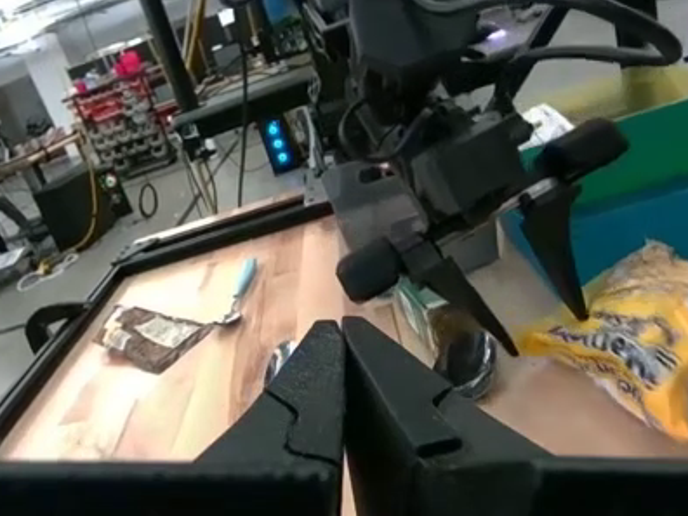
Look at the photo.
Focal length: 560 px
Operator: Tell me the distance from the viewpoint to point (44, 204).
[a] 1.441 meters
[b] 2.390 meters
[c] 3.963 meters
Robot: c
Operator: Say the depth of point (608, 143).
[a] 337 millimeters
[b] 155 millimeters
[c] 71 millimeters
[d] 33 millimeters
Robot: a
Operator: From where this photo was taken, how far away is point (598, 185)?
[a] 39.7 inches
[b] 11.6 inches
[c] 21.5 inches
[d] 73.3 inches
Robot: c
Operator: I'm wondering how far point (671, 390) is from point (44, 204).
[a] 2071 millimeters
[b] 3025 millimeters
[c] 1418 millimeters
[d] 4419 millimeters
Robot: d
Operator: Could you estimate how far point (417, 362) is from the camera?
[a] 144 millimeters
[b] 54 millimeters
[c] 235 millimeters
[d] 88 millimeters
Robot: d
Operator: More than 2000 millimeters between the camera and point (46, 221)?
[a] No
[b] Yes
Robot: b
